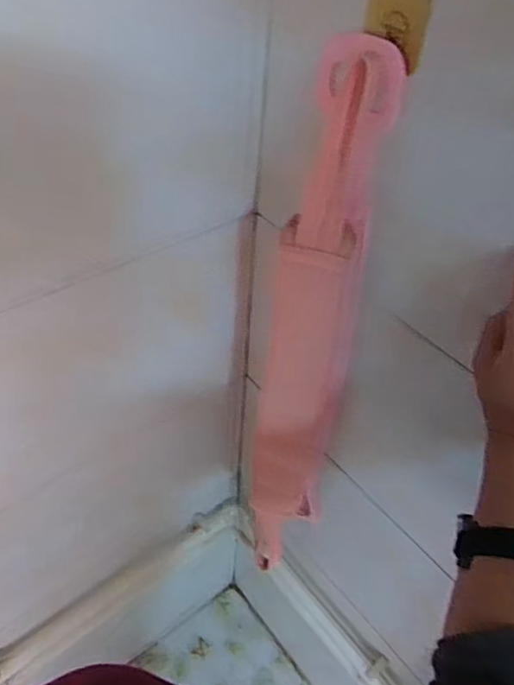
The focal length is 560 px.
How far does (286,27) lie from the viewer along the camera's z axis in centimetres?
53.1

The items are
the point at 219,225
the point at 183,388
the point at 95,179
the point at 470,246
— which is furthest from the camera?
the point at 183,388

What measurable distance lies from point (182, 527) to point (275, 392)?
490mm

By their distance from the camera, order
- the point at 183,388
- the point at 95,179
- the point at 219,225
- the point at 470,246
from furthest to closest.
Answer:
1. the point at 183,388
2. the point at 470,246
3. the point at 219,225
4. the point at 95,179

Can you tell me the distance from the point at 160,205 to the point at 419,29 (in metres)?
0.306

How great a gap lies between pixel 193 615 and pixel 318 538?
0.634 m

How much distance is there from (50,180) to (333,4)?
307mm

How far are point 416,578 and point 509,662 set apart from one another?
1.327 ft

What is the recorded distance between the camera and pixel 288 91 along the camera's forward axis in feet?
1.870

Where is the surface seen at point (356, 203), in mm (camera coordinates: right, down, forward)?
(92, -128, 516)

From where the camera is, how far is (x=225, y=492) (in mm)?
1087

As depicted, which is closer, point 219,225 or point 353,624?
point 219,225

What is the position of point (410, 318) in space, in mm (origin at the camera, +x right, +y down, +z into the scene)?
(152, -24, 553)

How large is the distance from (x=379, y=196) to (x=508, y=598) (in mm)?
351

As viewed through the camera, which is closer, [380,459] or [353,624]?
[380,459]

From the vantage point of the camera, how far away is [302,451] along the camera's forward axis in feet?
2.518

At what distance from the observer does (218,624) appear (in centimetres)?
136.2

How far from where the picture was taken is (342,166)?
1.587 ft

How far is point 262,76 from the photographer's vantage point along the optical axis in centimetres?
56.3

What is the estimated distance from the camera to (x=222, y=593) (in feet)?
4.626

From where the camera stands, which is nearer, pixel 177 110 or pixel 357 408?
pixel 177 110

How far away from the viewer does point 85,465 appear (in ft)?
2.877

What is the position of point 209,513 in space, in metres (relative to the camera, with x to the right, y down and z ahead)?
(-0.092, 0.331, 1.078)
